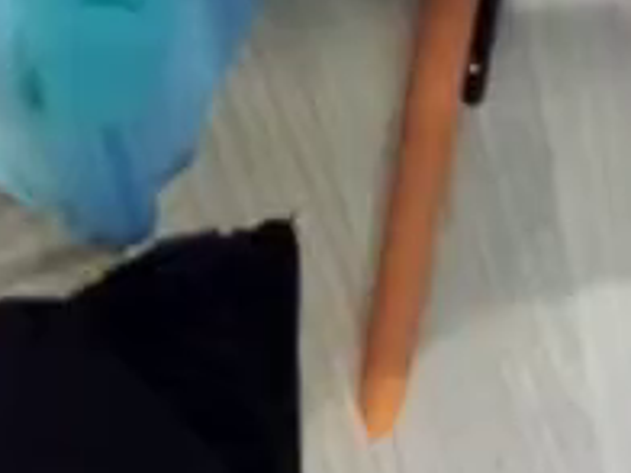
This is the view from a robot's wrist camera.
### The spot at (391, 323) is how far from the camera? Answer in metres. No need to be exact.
0.26 metres

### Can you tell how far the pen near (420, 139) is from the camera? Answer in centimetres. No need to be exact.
23 centimetres

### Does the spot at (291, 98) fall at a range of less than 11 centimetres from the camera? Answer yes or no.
No

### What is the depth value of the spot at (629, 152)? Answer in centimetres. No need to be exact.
25 centimetres

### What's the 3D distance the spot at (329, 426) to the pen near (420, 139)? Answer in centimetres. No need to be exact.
8 centimetres

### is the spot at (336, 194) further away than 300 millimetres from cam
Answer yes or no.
No

